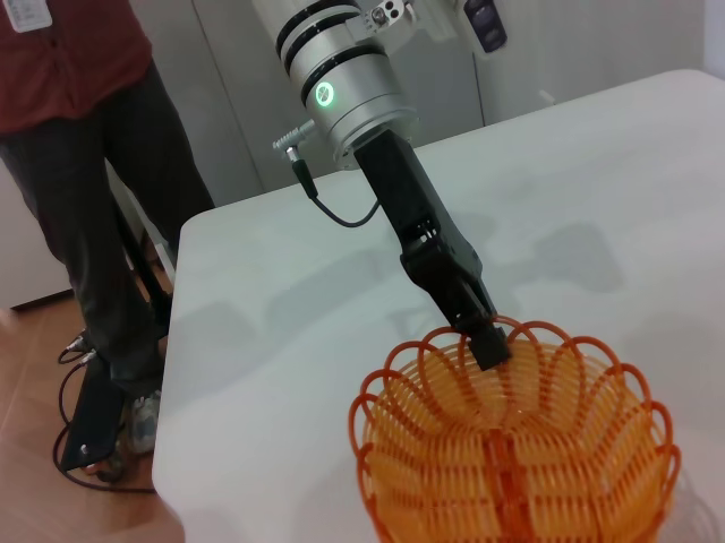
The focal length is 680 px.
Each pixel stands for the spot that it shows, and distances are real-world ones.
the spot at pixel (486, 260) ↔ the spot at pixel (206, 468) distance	10.6 in
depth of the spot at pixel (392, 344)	19.3 in
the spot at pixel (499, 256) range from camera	21.9 in
